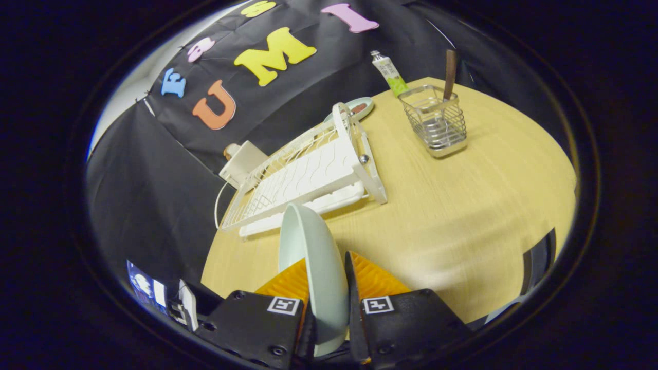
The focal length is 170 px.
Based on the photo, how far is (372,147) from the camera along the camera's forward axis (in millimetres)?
360

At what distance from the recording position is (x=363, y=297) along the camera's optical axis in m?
0.073

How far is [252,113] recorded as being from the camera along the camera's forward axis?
74.9 cm

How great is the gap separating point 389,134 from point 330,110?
1.719 ft

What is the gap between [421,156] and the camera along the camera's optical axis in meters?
0.259

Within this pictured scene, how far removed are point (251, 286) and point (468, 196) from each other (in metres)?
0.434

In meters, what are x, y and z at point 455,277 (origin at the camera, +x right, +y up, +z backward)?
(0.124, -0.104, -0.107)

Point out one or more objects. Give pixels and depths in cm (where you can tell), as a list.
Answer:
- wooden table (462, 216): 15.0 cm
- wire basket (434, 126)
- white dish rack (308, 177): 39.4 cm
- spoon (450, 72)
- tube (389, 72): 36.0 cm
- plate (313, 267)

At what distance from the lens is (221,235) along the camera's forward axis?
0.575 metres

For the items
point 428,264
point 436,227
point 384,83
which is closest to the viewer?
point 428,264

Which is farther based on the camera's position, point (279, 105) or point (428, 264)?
point (279, 105)

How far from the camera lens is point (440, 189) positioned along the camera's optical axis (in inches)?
7.70

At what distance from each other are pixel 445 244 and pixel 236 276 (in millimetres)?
462

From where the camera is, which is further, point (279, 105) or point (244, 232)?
point (279, 105)

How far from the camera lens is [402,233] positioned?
18.7 cm

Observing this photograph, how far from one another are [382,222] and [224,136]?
1064 mm

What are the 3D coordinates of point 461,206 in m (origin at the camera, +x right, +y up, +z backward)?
(0.159, -0.026, -0.159)

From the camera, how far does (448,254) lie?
132mm
